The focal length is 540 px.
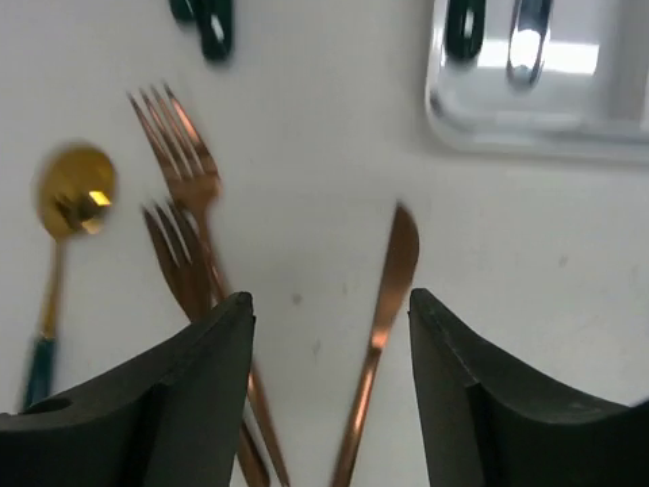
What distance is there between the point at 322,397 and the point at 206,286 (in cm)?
8.3

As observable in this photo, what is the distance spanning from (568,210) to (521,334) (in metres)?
0.064

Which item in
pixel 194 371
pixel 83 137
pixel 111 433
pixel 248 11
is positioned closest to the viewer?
pixel 111 433

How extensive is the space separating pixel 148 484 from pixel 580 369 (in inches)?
9.41

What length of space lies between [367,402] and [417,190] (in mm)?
112

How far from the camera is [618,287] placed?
246 millimetres

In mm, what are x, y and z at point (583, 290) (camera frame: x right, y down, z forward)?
(123, 22, 249)

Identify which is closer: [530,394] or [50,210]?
[530,394]

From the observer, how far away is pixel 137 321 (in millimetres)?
285

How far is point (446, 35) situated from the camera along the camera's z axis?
0.225 metres

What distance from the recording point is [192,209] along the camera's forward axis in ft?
0.874

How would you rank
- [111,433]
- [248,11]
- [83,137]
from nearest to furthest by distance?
[111,433], [248,11], [83,137]

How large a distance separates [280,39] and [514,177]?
0.126 m

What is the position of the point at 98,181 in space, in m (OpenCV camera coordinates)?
(-0.112, -0.031, 0.269)

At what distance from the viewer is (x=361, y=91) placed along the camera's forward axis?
0.804 feet

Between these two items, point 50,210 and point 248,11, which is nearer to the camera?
point 248,11

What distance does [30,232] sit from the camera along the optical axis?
0.930 ft

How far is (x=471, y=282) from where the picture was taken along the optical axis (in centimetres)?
25.6

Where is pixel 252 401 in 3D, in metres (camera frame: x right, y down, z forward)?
(-0.037, 0.082, 0.282)

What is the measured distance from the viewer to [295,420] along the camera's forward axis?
0.931 ft

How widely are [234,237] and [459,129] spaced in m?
0.120

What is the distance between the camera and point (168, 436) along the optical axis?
8.0cm

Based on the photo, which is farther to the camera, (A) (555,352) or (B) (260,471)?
(B) (260,471)
